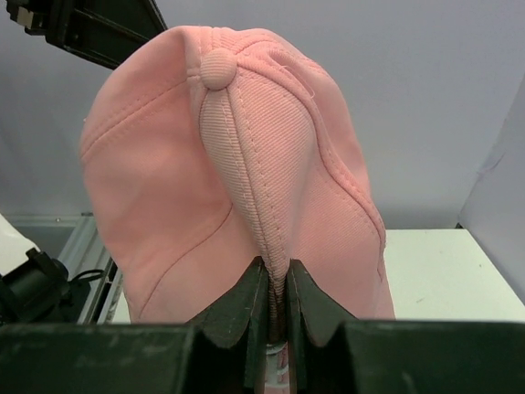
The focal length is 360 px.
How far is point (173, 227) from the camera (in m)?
0.17
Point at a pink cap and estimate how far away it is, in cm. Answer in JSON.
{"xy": [222, 158], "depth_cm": 12.6}
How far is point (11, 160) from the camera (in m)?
0.65
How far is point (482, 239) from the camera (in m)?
0.75
